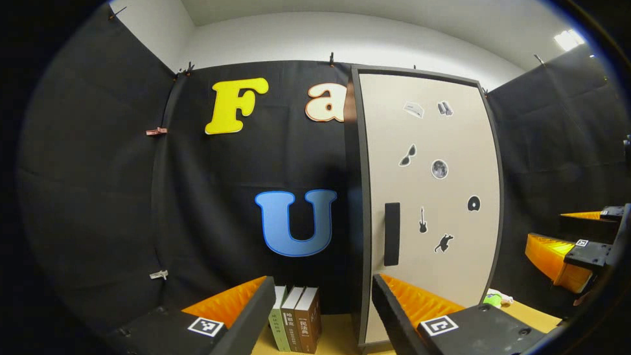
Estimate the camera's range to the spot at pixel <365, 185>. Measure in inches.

16.3in.

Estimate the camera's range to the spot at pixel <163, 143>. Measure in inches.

27.6in.

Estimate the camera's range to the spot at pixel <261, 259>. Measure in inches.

30.1in.

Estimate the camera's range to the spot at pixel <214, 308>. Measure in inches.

3.4in.

